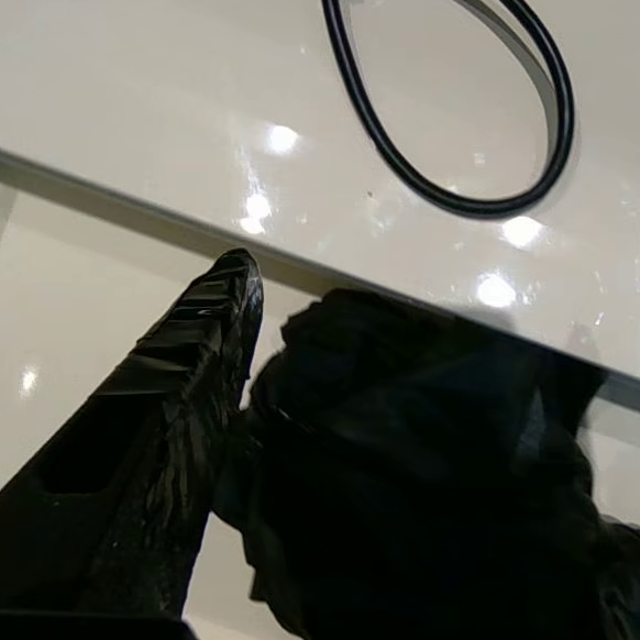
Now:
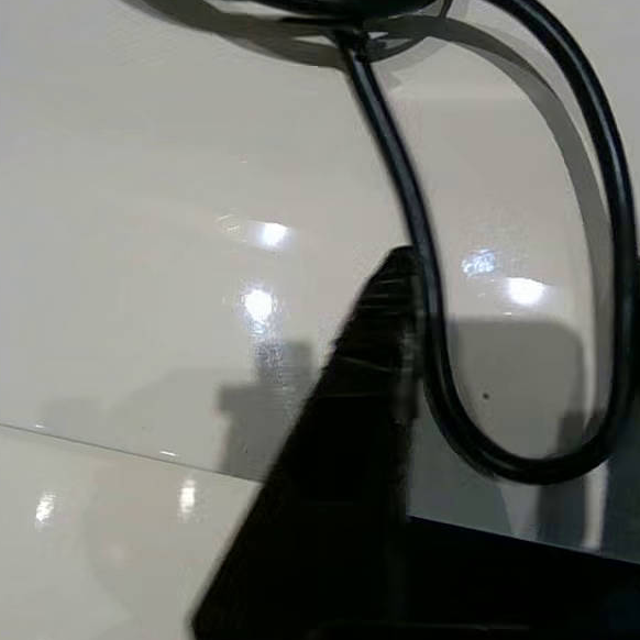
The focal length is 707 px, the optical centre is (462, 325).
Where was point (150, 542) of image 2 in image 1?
[133, 325]
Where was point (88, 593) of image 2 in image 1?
[83, 356]
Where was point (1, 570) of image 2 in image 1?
[19, 331]
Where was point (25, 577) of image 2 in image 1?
[37, 339]
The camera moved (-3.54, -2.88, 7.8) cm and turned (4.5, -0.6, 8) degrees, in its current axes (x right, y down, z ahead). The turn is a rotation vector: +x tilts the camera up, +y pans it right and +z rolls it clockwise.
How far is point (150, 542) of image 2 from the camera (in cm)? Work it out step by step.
In image 1: (133, 325)
Lens distortion: small
With the camera's turn undone = (133, 325) rotated by (-4.5, 0.6, -8) degrees = (147, 426)
Shift in y = 426 - 542 = -116 px
Pixels from centre = 426 - 325 = 101 px
Depth = (focal length * move down - pixels from centre * move ahead) / shift = (707 * (-2.88) - 101 * 7.8) / (-116) = (-2036.16 - 787.8) / (-116) = -2823.96 / (-116) = 24.3 cm
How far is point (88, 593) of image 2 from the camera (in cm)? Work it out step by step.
In image 1: (83, 356)
Lens distortion: small
With the camera's turn undone = (83, 356) rotated by (-4.5, 0.6, -8) degrees = (101, 464)
Shift in y = 464 - 593 = -129 px
Pixels from centre = 464 - 325 = 139 px
Depth = (focal length * move down - pixels from centre * move ahead) / shift = (707 * (-2.88) - 139 * 7.8) / (-129) = (-2036.16 - 1084.2) / (-129) = -3120.36 / (-129) = 24.2 cm
